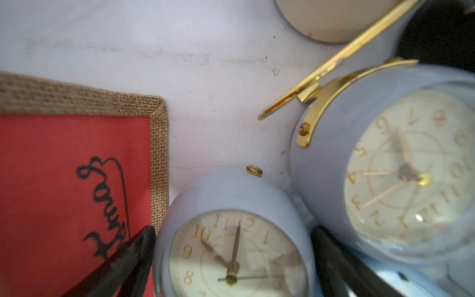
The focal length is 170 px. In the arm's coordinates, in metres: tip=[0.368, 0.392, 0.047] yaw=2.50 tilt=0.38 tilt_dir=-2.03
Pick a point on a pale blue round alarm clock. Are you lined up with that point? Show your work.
Pale blue round alarm clock: pixel (231, 257)
Going straight down, the gripper lands at: (233, 237)
Offset right in the picture ≈ 0.000 m
Offset up in the picture ≈ 0.001 m
Picture right, in the arm's axes = (cos(yaw), sin(yaw)) = (cos(2.50), sin(2.50)) = (-0.801, 0.598)
Picture up, in the arm's axes = (-sin(yaw), cos(yaw)) = (-0.598, -0.801)
Move = offset right · picture right + offset up · picture up = 0.000 · (-0.801, 0.598) + 0.001 · (-0.598, -0.801) = (-0.001, -0.001) m
New position = tip + move = (0.368, 0.392) + (-0.001, -0.001) = (0.367, 0.391) m
Length of the move = √((-0.001)² + (-0.001)²) = 0.001 m
Lined up (within 0.02 m)? 0.001 < 0.02, so yes
